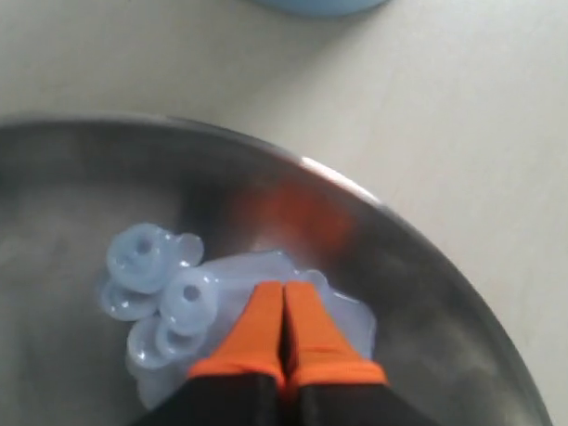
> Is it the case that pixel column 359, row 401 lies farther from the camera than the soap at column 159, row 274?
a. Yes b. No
b
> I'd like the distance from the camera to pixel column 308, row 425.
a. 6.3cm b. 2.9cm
a
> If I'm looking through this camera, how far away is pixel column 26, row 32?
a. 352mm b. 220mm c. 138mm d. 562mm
c
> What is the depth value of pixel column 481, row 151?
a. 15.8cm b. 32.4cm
a
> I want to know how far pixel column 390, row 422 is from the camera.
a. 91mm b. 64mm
b
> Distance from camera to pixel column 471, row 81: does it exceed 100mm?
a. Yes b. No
a
